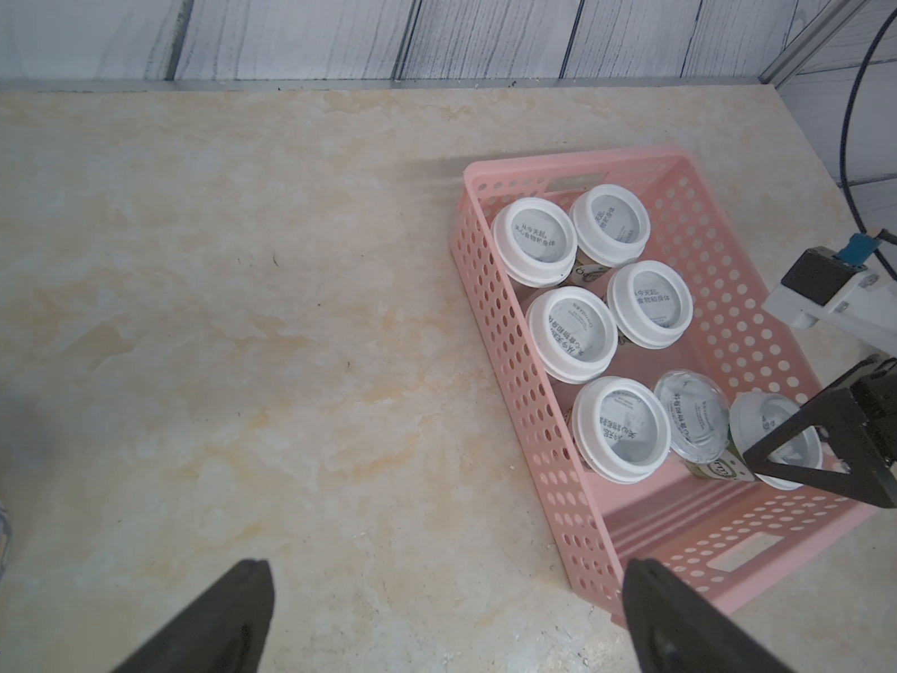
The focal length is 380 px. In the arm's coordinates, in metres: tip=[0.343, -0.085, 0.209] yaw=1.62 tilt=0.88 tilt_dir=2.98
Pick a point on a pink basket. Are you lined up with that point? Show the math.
Pink basket: pixel (731, 534)
Where the gripper would land if lowered vertically: (368, 531)
Offset right in the image ≈ 0.291 m
Offset up in the image ≈ -0.006 m
Image right, in the arm's axes = (cos(yaw), sin(yaw)) = (cos(1.62), sin(1.62)) = (-0.049, 0.999)
Image up, in the arm's axes = (-sin(yaw), cos(yaw)) = (-0.999, -0.049)
Move = offset right · image right + offset up · image up = 0.291 · (-0.049, 0.999) + (-0.006) · (-0.999, -0.049) = (-0.008, 0.291) m
Goal = tip + move = (0.343, -0.085) + (-0.008, 0.291) = (0.335, 0.206) m
Distance to move = √((-0.008)² + 0.291²) = 0.291 m
Lined up (within 0.02 m)? 0.291 ≥ 0.02, so no
